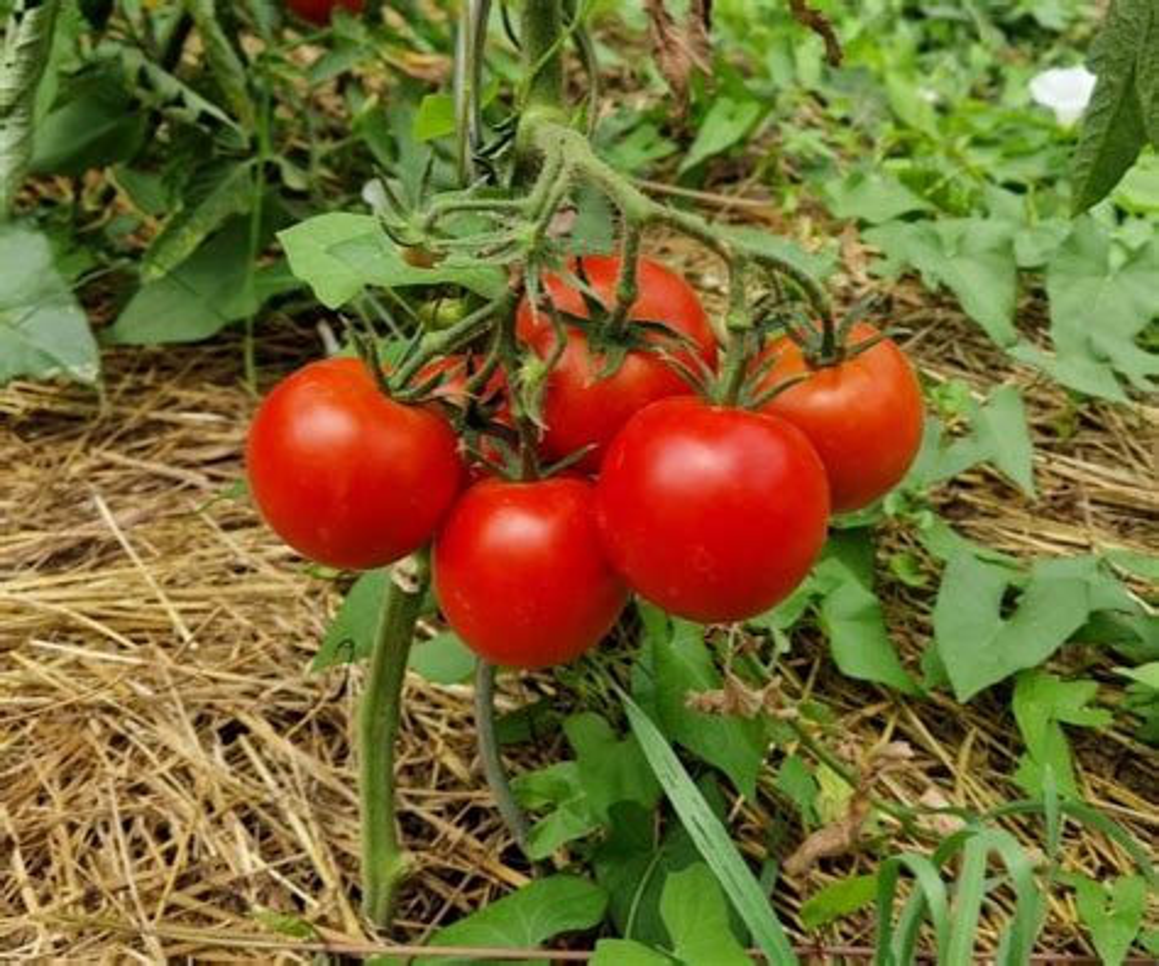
**How wide is the red tomato at (712, 509) from the gripper's point of view?**
Something like 67 millimeters.

**From end to end, how long is the cluster of red tomato at (614, 502)?**
197 millimeters.

**Is it the cluster of red tomato at (614, 502) or the green vine stem at (382, 747) that's farther from the camera?**
The green vine stem is farther.

**What does the green leaf at (367, 260) measure lengthwise?**
70 millimeters, roughly.

**How long is the green vine stem at (382, 747) at its longest point?**
I'd guess 128 millimeters.

